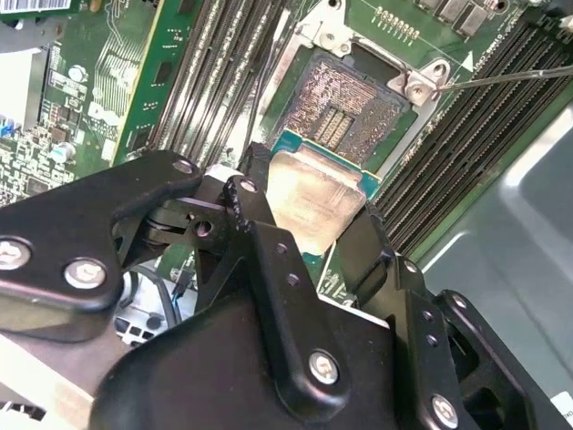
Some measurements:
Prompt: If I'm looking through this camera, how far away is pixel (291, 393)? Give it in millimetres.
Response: 58 mm

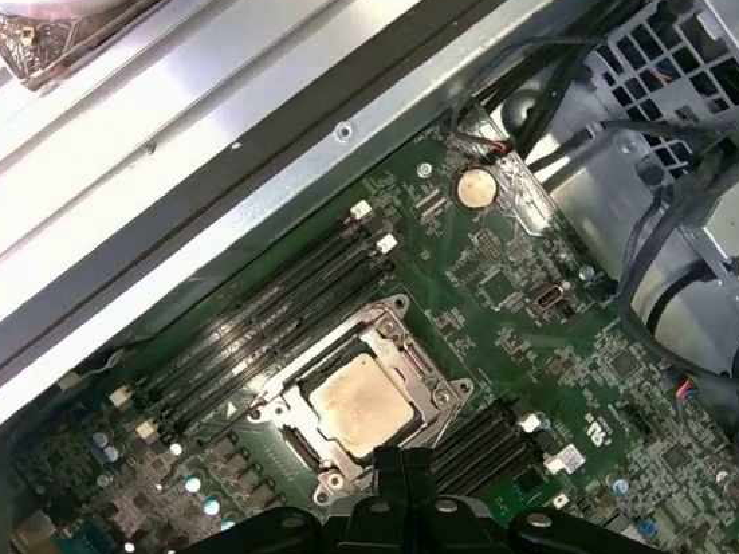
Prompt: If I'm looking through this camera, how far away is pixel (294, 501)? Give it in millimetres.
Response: 275 mm

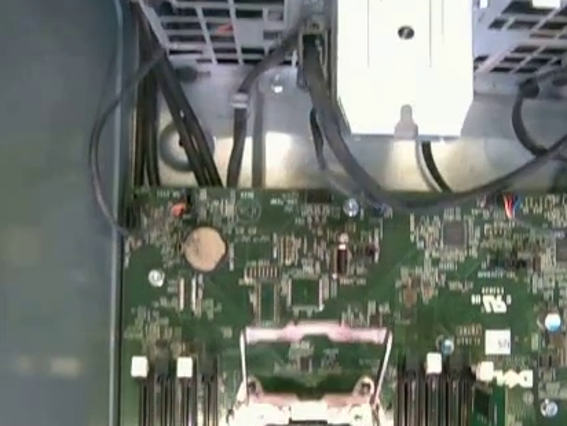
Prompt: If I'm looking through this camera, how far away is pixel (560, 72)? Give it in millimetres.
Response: 265 mm

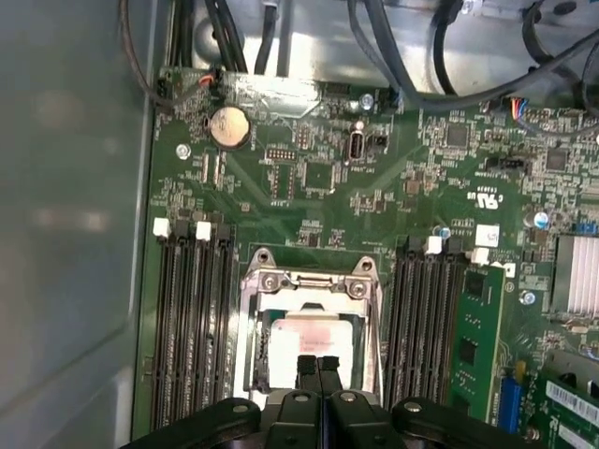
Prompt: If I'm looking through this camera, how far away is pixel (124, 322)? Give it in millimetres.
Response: 182 mm

